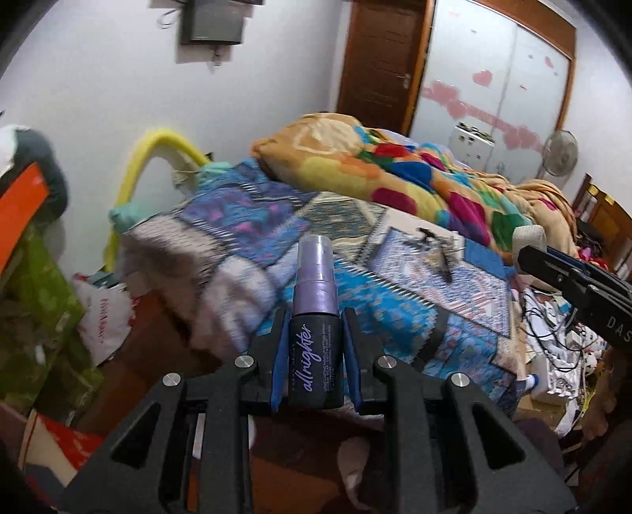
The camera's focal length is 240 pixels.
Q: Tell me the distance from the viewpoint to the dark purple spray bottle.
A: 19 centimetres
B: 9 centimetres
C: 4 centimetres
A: B
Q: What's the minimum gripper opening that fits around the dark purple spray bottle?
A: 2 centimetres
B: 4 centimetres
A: A
